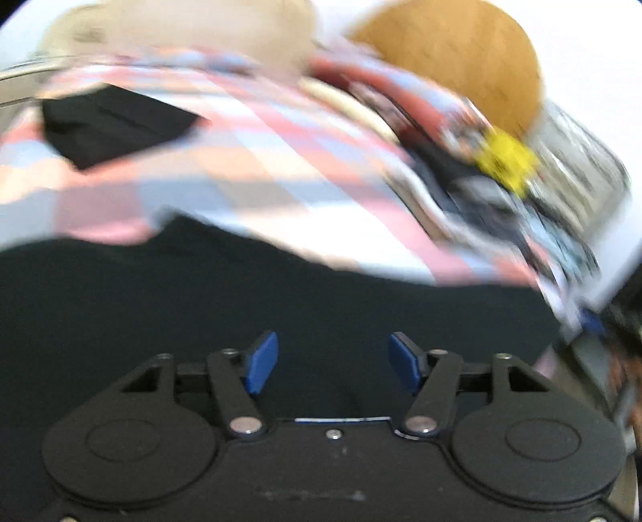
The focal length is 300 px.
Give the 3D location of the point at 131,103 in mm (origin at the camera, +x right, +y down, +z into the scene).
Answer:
(-341, -273, 381)

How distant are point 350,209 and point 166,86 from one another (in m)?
0.720

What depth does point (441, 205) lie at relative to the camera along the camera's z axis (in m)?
0.461

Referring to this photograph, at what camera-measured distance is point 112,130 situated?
314 millimetres

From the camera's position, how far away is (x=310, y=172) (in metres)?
0.482

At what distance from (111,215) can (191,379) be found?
0.773ft

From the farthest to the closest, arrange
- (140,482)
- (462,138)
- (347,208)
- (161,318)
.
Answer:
1. (462,138)
2. (347,208)
3. (161,318)
4. (140,482)

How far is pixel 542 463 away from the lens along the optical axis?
37 millimetres

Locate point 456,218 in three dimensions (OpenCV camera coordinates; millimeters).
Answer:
(211, -68, 452)

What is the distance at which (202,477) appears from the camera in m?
0.041

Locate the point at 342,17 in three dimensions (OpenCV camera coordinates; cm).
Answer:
(10.3, -163.1, 150.2)

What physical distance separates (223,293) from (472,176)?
433 millimetres

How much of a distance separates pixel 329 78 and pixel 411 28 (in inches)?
27.93

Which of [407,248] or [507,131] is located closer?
[407,248]

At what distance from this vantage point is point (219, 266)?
0.223m

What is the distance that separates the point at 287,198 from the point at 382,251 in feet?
0.454

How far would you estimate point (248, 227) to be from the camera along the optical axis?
30.3cm

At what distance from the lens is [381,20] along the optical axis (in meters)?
1.411

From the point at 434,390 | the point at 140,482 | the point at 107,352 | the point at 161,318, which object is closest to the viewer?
the point at 140,482

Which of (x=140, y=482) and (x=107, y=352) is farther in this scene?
(x=107, y=352)

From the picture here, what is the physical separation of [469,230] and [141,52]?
1.548m

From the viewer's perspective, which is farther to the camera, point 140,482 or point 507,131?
point 507,131

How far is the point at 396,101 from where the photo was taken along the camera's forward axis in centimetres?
98.9
